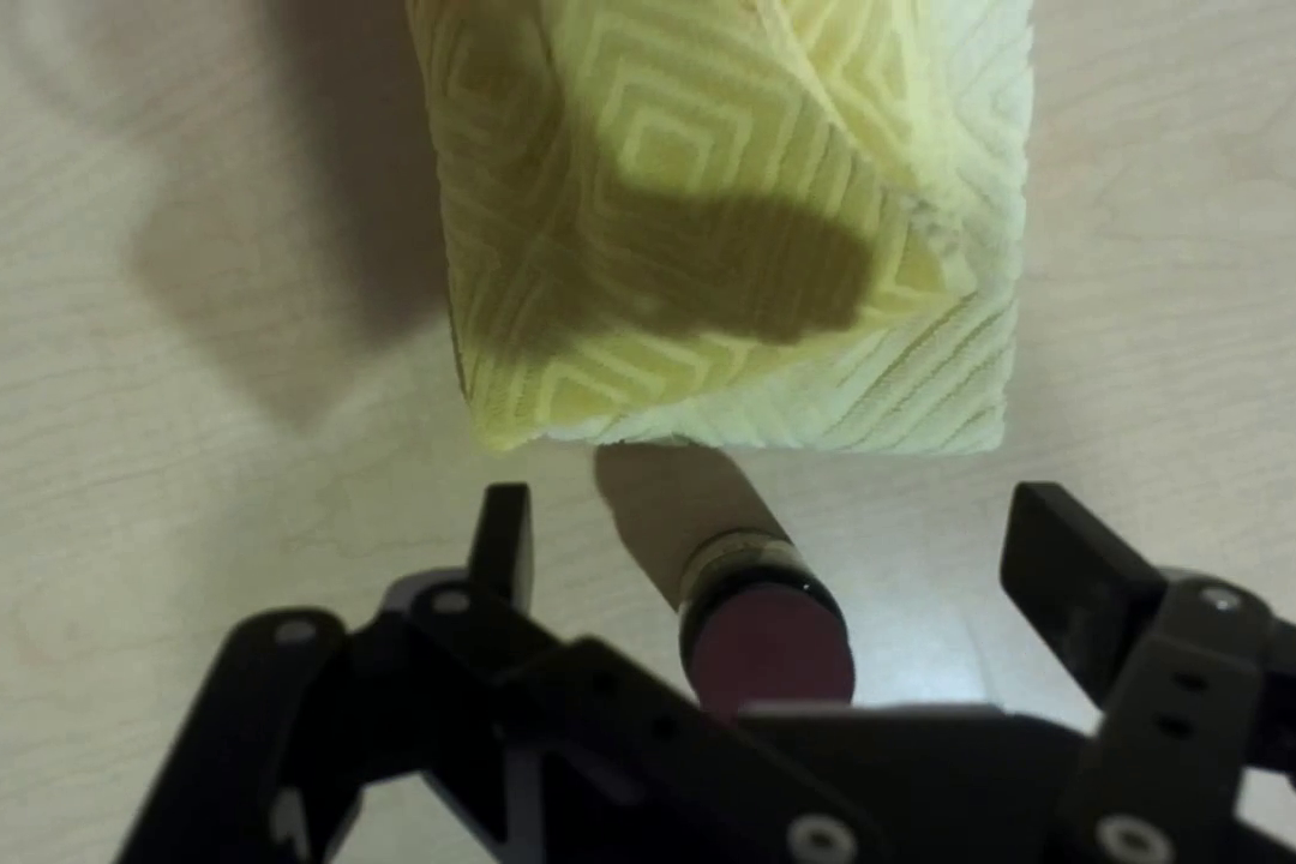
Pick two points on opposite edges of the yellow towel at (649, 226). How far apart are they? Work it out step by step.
Actual span ≈ 18.1 cm
Endpoints: (445, 226), (1023, 226)
Apparent span = 1023 - 445 = 578 px
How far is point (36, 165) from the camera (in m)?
0.320
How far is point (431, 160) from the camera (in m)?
0.310
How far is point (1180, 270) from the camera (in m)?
0.294
